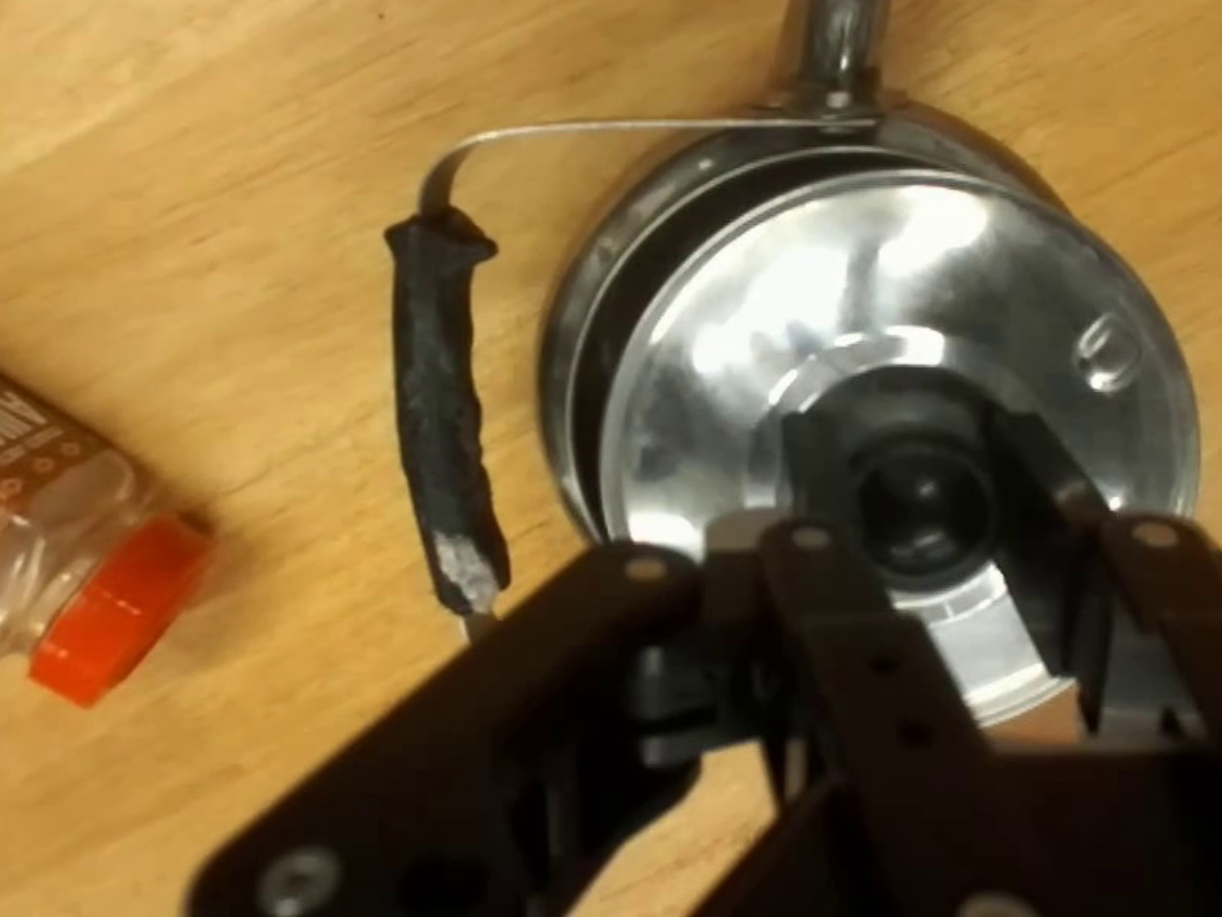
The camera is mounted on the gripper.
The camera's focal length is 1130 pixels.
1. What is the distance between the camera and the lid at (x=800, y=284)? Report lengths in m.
Around 0.168m.
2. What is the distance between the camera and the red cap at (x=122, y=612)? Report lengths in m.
Around 0.233m.
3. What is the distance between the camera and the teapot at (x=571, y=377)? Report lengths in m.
Around 0.190m.
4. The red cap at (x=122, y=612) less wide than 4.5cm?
Yes.
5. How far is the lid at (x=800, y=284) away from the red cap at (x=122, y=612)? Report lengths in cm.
Around 16.3cm.
